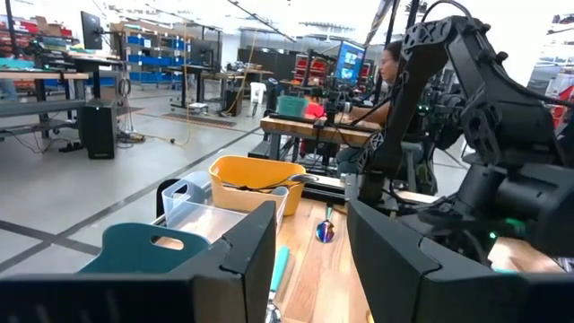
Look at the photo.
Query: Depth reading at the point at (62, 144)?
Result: about 3.39 m
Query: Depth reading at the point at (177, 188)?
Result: about 0.54 m
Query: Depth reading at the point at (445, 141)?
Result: about 1.66 m
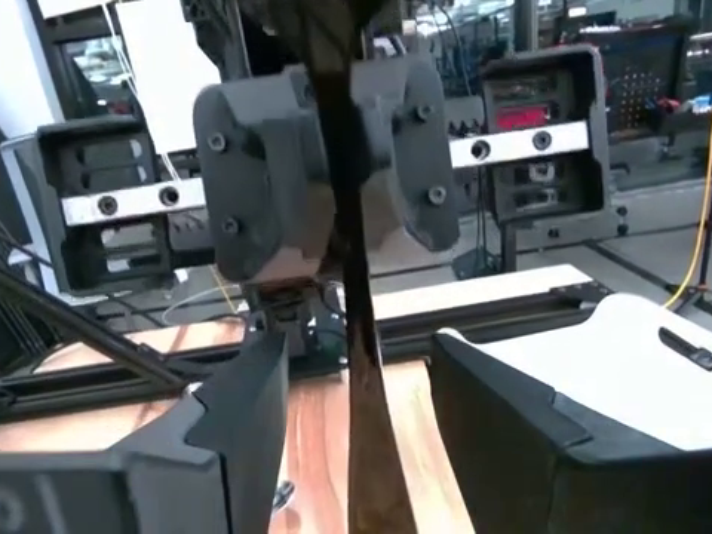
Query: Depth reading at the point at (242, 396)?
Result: about 0.07 m
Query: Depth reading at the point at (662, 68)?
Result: about 1.98 m
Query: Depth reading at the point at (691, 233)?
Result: about 2.98 m
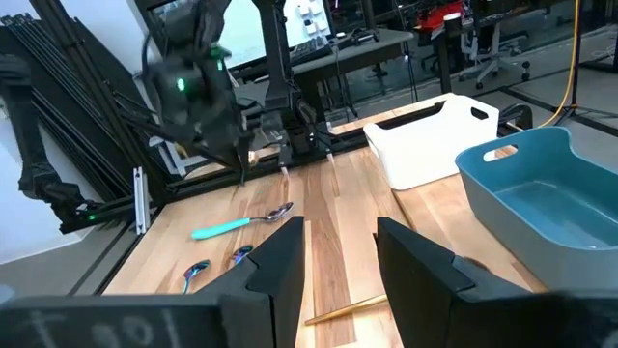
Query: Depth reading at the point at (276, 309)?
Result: about 0.06 m
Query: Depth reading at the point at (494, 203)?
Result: about 0.32 m
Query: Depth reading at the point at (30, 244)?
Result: about 2.76 m
